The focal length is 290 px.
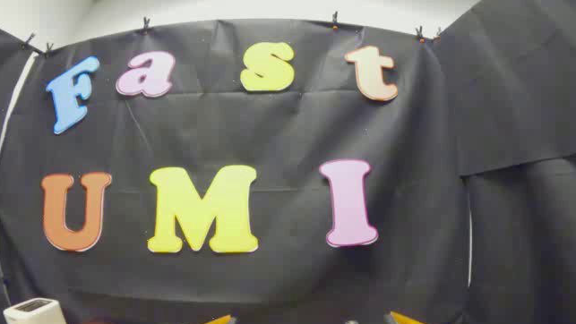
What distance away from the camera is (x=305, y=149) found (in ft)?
3.032

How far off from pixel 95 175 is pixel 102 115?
25.6cm

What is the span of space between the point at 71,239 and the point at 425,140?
1309 millimetres

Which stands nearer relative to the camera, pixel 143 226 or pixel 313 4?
pixel 143 226

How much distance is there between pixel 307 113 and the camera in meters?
0.965

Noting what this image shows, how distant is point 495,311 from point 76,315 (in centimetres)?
136.2

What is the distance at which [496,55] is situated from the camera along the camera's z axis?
2.243ft

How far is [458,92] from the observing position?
91.7 cm

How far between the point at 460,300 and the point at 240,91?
1.142 meters

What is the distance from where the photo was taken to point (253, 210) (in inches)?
34.01

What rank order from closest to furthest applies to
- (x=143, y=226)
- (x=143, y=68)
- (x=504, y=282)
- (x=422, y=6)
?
(x=504, y=282) → (x=143, y=226) → (x=143, y=68) → (x=422, y=6)

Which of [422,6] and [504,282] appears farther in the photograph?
[422,6]

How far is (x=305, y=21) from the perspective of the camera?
108.2cm

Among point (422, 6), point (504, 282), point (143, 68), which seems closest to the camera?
point (504, 282)

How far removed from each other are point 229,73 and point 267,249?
70.1cm

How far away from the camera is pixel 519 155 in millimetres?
614

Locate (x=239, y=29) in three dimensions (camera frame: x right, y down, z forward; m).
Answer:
(-0.199, -0.625, 1.052)

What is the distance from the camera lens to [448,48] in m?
0.956

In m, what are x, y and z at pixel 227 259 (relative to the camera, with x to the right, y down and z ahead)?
(-0.185, 0.327, 0.809)

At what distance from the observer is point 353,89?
0.997 meters

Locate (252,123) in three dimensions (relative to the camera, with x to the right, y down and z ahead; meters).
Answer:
(-0.118, -0.145, 0.944)

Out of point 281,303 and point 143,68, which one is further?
point 143,68

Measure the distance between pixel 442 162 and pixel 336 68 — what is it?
1.799 feet
